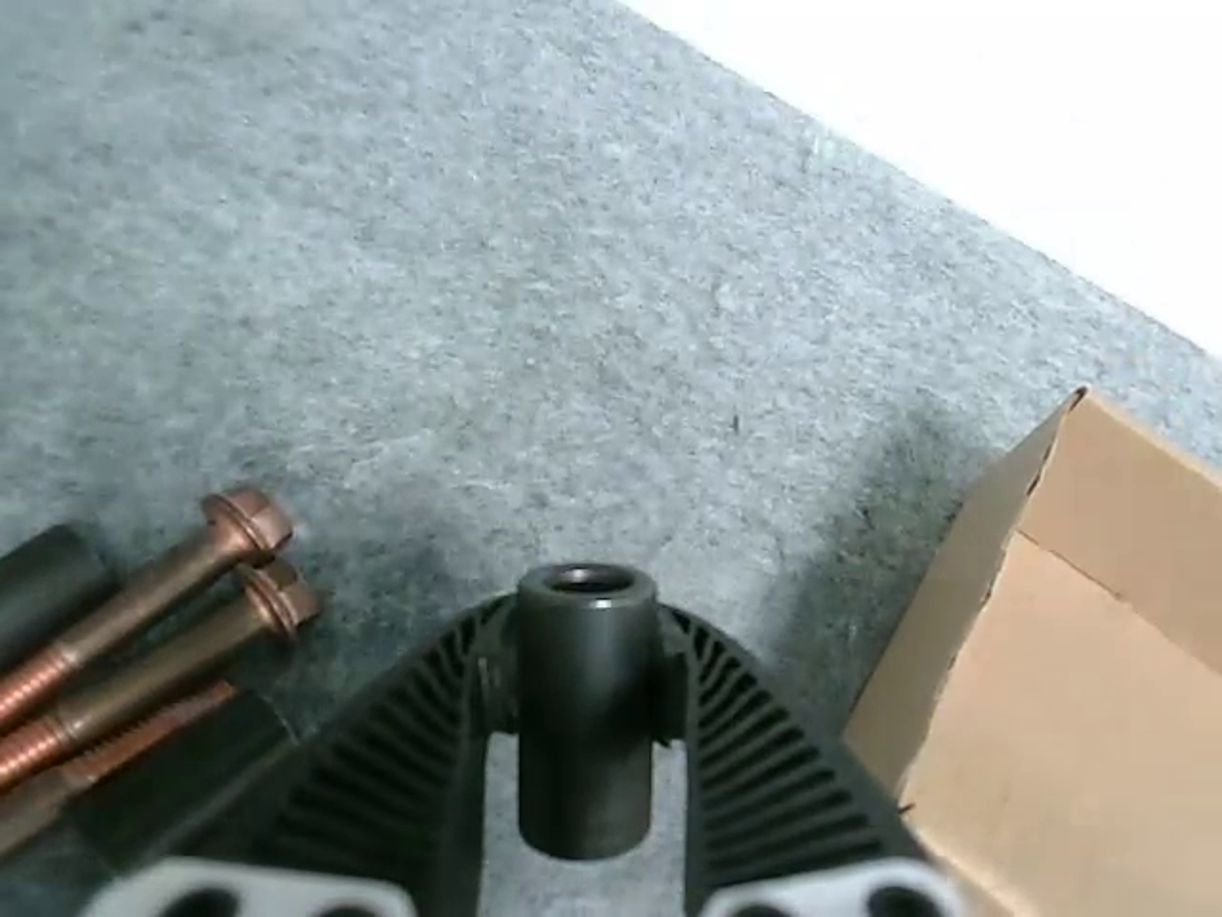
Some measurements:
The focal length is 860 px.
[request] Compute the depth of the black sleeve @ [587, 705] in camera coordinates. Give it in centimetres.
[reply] roughly 10.9cm
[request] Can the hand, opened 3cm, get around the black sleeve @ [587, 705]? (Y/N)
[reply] Y
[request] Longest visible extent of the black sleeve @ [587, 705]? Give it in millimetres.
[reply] roughly 38mm
